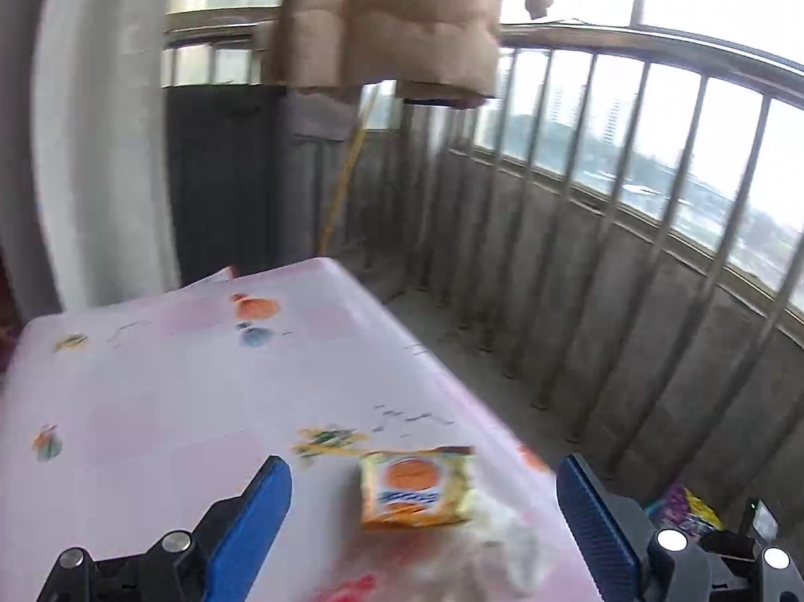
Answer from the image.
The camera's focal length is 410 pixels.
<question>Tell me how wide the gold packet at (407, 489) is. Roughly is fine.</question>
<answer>I'd estimate 82 millimeters.</answer>
